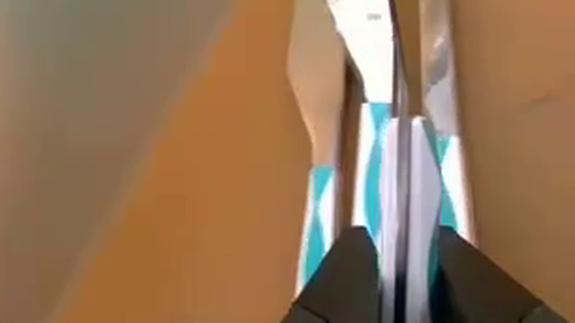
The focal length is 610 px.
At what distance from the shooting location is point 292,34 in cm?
15.6

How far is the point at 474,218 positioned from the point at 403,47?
4.3 centimetres

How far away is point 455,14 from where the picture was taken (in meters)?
0.139

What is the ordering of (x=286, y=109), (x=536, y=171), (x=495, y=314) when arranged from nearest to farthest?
(x=495, y=314) → (x=536, y=171) → (x=286, y=109)

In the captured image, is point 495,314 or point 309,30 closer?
point 495,314

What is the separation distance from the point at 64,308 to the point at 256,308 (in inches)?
2.28

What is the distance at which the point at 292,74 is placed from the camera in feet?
0.504

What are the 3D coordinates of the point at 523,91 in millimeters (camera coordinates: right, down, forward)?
(50, -15, 126)

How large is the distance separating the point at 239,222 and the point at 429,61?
59 mm

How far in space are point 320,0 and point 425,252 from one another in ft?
0.268

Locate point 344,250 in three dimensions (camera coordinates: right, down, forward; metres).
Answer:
(0.009, 0.014, 0.094)

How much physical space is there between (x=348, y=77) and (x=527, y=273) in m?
0.060

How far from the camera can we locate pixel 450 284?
0.080 metres

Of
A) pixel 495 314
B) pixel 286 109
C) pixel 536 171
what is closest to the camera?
pixel 495 314

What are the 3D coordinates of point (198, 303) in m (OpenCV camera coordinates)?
(-0.021, 0.034, 0.149)

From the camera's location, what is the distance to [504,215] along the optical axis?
0.120 metres

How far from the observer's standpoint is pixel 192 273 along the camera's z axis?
0.153m

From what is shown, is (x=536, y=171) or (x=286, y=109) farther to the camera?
(x=286, y=109)

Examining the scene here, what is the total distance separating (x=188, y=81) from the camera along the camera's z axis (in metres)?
0.170

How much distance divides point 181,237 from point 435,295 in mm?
88

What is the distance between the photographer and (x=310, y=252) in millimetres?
137

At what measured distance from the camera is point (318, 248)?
13.6cm
